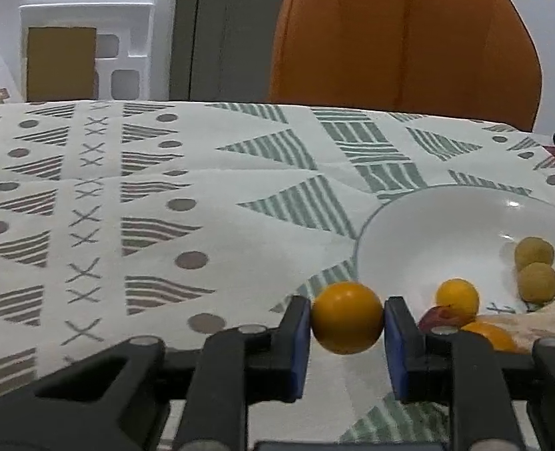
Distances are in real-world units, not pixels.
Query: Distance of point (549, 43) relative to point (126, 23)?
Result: About 50.0 inches
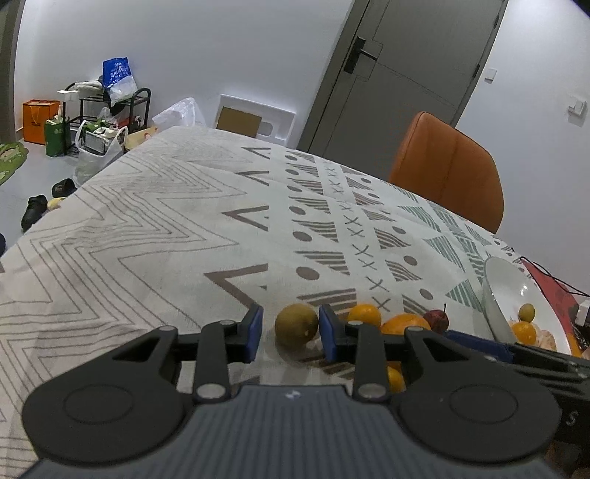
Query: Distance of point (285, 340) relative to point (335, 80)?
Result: About 61.6 inches
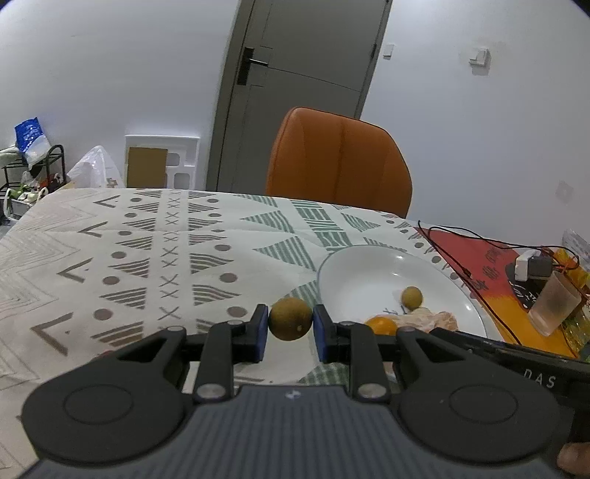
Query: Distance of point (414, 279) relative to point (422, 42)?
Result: About 54.2 inches
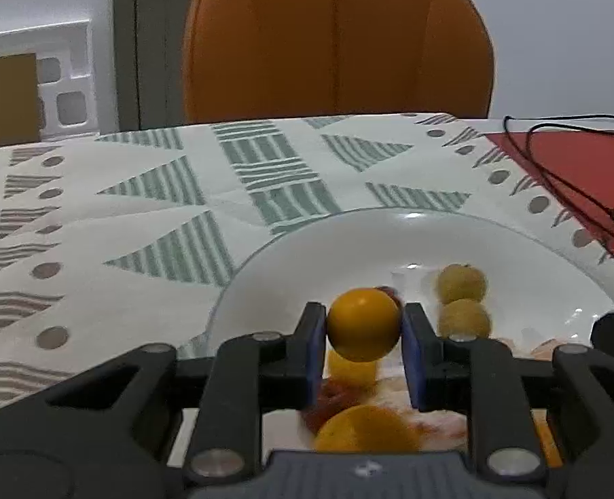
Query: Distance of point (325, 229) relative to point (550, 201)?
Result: About 7.2 inches
